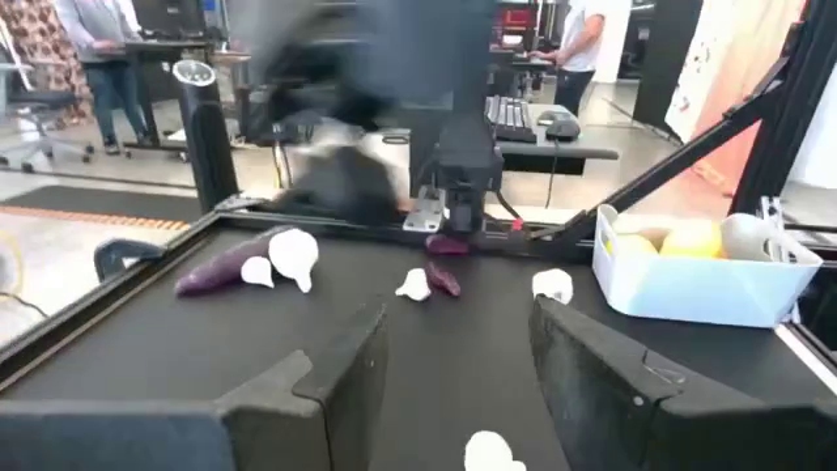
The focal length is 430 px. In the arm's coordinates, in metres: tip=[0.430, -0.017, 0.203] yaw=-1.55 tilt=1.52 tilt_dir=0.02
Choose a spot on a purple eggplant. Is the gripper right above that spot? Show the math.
Purple eggplant: pixel (440, 279)
Going straight down, the gripper lands: below the image
Offset right in the image ≈ 0.017 m
Offset up in the image ≈ 0.347 m
Image right, in the arm's axes = (cos(yaw), sin(yaw)) = (cos(-1.55), sin(-1.55)) = (0.021, -1.000)
Image up, in the arm's axes = (-sin(yaw), cos(yaw)) = (1.000, 0.021)
Move = offset right × image right + offset up × image up = 0.017 × (0.021, -1.000) + 0.347 × (1.000, 0.021) = (0.347, -0.010) m
New position = tip + move = (0.430, -0.017) + (0.347, -0.010) = (0.777, -0.027) m
Length of the move = √(0.347² + (-0.010)²) = 0.347 m
Lined up (within 0.02 m)? 0.347 ≥ 0.02, so no
